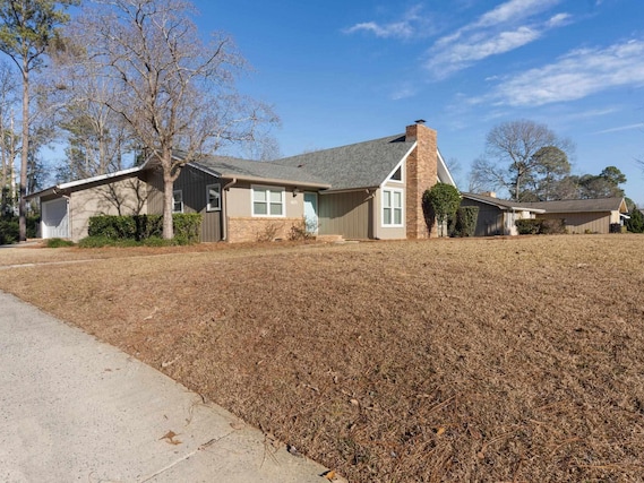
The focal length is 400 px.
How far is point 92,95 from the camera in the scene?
14.4m

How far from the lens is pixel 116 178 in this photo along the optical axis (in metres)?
19.3

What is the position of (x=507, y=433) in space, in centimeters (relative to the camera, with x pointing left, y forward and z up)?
(-111, 243, -116)

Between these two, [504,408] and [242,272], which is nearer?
[504,408]

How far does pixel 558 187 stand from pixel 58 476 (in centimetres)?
6221

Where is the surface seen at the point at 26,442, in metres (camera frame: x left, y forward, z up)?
(1.92, 2.56, -1.31)

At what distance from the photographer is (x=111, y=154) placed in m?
30.7

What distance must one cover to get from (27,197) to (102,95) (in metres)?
10.9

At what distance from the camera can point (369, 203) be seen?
704 inches

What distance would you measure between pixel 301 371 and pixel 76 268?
7237mm

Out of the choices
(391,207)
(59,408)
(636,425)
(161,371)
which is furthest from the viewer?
(391,207)

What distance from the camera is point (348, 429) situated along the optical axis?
8.60ft

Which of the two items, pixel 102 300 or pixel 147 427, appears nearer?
pixel 147 427

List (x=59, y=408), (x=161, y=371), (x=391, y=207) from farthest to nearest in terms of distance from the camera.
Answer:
(x=391, y=207), (x=161, y=371), (x=59, y=408)

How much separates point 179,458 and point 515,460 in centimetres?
195

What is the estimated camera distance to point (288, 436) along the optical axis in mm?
2631

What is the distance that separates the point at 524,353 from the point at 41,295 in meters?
6.91

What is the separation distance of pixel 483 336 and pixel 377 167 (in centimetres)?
1553

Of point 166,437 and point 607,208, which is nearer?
point 166,437

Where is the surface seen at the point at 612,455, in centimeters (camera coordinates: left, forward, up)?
(-159, 222, -117)

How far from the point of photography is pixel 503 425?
2.49 m

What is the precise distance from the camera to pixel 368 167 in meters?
18.9

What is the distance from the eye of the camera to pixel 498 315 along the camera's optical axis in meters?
3.89
